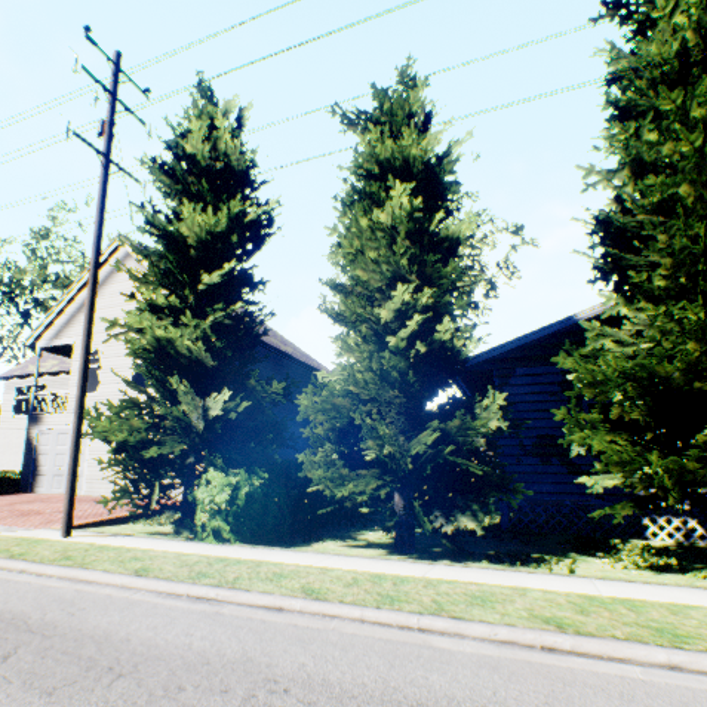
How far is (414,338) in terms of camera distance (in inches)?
389

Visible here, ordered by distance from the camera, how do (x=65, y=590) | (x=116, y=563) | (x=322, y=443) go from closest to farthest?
(x=65, y=590) → (x=116, y=563) → (x=322, y=443)

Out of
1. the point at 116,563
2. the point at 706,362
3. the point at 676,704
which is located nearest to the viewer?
the point at 676,704

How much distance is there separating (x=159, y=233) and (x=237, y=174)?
2.95 metres

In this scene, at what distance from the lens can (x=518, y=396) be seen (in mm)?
12880

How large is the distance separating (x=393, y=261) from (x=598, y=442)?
5.28 m

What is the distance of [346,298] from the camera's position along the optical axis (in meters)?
10.8

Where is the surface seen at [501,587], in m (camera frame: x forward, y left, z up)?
(6.08, -1.92, -3.08)

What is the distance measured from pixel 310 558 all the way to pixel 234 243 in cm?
885

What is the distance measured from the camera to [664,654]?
3.91 meters

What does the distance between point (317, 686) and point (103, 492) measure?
18408 mm

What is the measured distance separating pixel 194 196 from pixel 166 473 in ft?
24.2

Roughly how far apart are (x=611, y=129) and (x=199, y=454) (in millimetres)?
11463

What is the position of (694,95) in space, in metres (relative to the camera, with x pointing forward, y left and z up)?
(7.93, -5.10, 3.83)

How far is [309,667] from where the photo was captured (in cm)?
351

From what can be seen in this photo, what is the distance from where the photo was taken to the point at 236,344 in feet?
39.2

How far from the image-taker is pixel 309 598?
519cm

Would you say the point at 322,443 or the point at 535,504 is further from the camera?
the point at 535,504

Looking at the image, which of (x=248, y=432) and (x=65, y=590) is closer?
(x=65, y=590)

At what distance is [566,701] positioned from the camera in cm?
315

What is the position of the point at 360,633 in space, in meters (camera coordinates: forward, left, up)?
(4.39, -0.07, -2.73)

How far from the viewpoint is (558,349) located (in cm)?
1286

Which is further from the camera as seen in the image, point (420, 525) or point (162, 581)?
point (420, 525)
